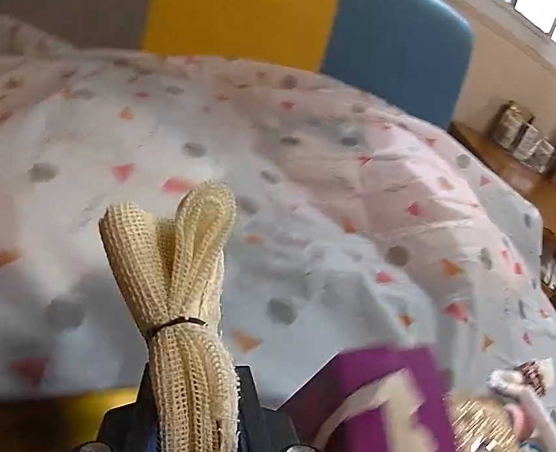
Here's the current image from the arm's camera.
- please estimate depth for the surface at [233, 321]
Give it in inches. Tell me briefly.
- In camera coordinates, the surface at [233, 321] has a depth of 13.9 in.
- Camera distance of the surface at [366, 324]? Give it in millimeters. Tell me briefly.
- The estimated depth of the surface at [366, 324] from the camera is 405 mm.
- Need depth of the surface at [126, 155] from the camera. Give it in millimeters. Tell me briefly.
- The distance between the lens and the surface at [126, 155] is 444 mm.
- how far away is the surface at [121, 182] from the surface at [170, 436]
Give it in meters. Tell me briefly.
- The 3D distance between the surface at [170, 436] and the surface at [121, 182] comes to 0.379 m.
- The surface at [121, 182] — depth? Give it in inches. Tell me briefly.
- Along the camera's viewing axis, the surface at [121, 182] is 16.4 in out.
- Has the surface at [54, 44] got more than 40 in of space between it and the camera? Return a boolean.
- false
